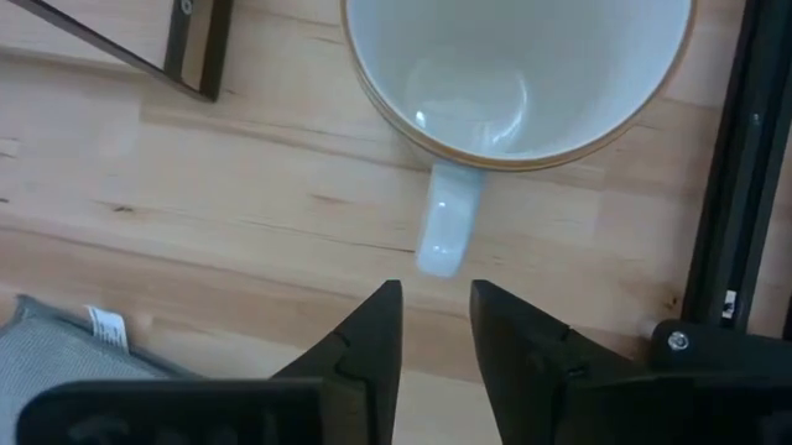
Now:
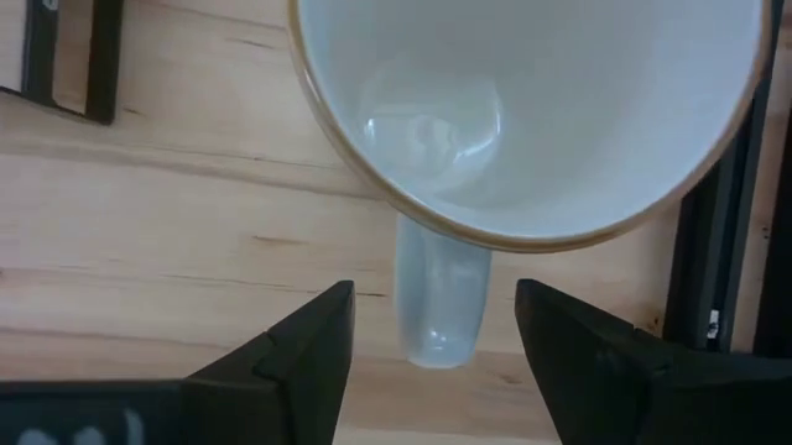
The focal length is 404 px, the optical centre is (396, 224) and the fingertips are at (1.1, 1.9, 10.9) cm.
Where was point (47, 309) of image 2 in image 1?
[155, 239]
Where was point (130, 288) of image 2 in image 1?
[214, 228]
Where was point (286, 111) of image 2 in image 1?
[348, 95]
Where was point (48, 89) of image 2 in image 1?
[179, 70]
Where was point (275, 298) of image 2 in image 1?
[322, 246]
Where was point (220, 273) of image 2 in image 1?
[283, 222]
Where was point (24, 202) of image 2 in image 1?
[150, 158]
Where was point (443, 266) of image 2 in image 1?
[440, 195]
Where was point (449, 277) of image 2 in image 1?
[443, 205]
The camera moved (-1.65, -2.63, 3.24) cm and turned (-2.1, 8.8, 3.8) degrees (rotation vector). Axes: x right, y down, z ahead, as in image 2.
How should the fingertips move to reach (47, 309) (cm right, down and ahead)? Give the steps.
Same point in image 1: (155, 239)
Lens distortion: small
Corrected for the turn = (155, 239) rotated by (2.1, -8.8, -3.8) degrees = (63, 245)
Parallax in y = 245 - 309 = -64 px
Pixels from centre = 245 - 224 = 21 px
Depth = (focal length · move down - pixels from centre · move ahead) / parallax = (404 · (-2.63) - 21 · 3.24) / (-64) = (-1062.52 - 68.04) / (-64) = -1130.56 / (-64) = 17.7 cm
Right of the camera ≈ -15.5 cm
Down from the camera ≈ 3.8 cm
From the fingertips = (right, down, depth) - fingertips = (-15.5, 3.8, 17.7) - (1.1, 1.9, 10.9) = (-16.6, 1.9, 6.8) cm
Would closing now pinch that exact spot? no
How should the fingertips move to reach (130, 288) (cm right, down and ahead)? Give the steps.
Same point in image 1: (214, 228)
Lens distortion: small
Corrected for the turn = (214, 228) rotated by (2.1, -8.8, -3.8) degrees = (133, 228)
Parallax in y = 228 - 288 = -60 px
Pixels from centre = 228 - 224 = 4 px
Depth = (focal length · move down - pixels from centre · move ahead) / parallax = (404 · (-2.63) - 4 · 3.24) / (-60) = (-1062.52 - 12.96) / (-60) = -1075.48 / (-60) = 17.9 cm
Right of the camera ≈ -12.0 cm
Down from the camera ≈ 2.9 cm
From the fingertips = (right, down, depth) - fingertips = (-12.0, 2.9, 17.9) - (1.1, 1.9, 10.9) = (-13.1, 1.0, 7.0) cm
Would closing now pinch that exact spot? no
